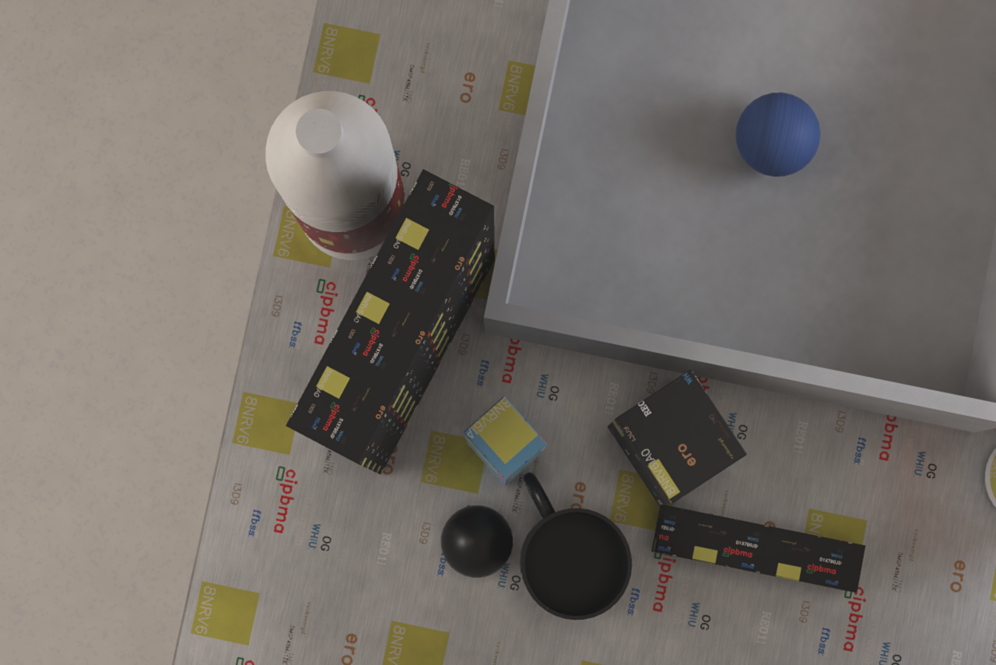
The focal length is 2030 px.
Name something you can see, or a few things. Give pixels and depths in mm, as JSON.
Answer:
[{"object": "bottle", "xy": [336, 173], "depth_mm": 1371}, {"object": "ball", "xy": [476, 541], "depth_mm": 1561}]

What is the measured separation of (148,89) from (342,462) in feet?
2.896

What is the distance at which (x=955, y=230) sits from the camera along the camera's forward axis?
64.50 inches

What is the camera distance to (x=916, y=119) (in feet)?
5.404

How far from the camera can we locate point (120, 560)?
2.311 m

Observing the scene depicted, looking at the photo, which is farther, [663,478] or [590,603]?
[590,603]

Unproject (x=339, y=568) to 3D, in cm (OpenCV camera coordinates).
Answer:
(-12.6, 18.8, 161.5)

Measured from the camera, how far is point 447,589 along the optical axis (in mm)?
1614

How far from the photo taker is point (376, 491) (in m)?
1.621

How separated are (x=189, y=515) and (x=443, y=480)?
76.5cm

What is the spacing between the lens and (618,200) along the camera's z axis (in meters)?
1.641

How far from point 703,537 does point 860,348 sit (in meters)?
0.205

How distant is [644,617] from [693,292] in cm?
26.3

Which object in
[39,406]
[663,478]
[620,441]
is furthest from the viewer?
[39,406]

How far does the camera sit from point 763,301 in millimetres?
1633

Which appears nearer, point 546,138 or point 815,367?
point 815,367

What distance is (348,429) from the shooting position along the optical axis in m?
1.350

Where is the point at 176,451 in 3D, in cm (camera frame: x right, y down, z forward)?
(-36.8, 13.6, 232.3)
